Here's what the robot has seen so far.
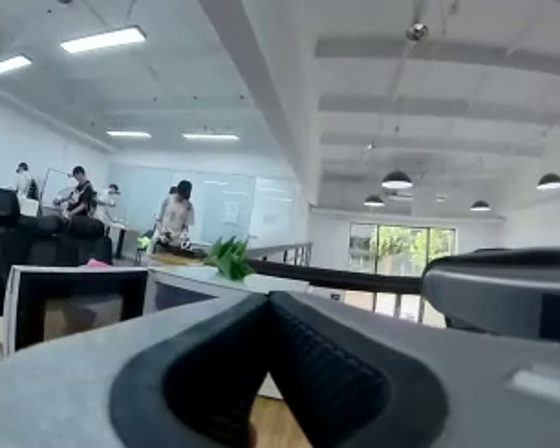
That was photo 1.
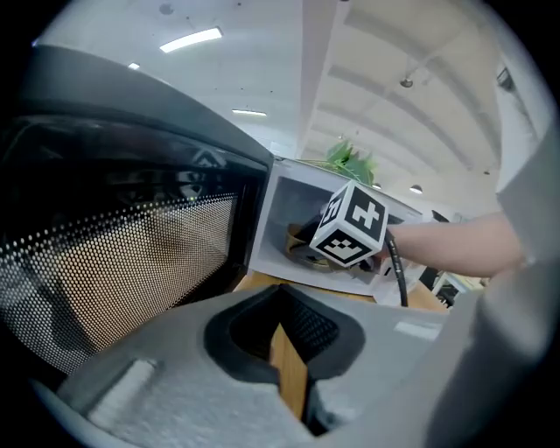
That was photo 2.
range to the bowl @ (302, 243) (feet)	0.9
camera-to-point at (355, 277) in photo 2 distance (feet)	0.9
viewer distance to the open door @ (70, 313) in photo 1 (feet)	1.7
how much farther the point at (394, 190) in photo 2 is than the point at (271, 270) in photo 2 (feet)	15.7
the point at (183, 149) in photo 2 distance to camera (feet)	0.2
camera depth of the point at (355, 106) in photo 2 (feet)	8.4
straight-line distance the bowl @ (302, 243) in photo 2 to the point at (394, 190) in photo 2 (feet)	24.2
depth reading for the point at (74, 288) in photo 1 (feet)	1.7
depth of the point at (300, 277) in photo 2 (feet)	0.9
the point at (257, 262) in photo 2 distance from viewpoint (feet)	0.9
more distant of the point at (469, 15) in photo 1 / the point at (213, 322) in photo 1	point at (469, 15) in photo 1
